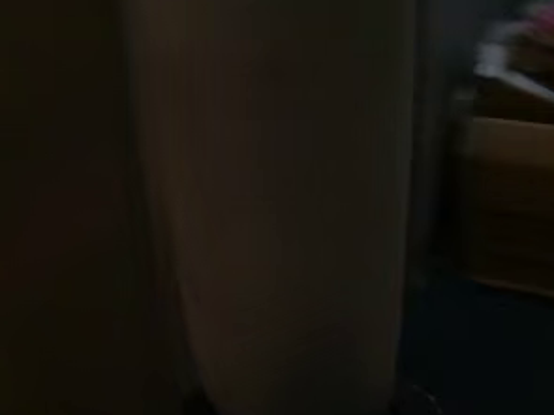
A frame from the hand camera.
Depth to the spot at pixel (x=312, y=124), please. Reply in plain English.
The spot at pixel (x=312, y=124) lies at roughly 6.5 centimeters from the camera.

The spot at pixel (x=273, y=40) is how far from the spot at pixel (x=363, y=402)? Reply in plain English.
Measured in 3D, the distance from the spot at pixel (x=363, y=402) to the spot at pixel (x=273, y=40) is 4.0 centimeters.

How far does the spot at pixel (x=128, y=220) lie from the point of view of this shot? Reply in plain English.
The spot at pixel (x=128, y=220) appears at a camera distance of 70.7 centimeters.

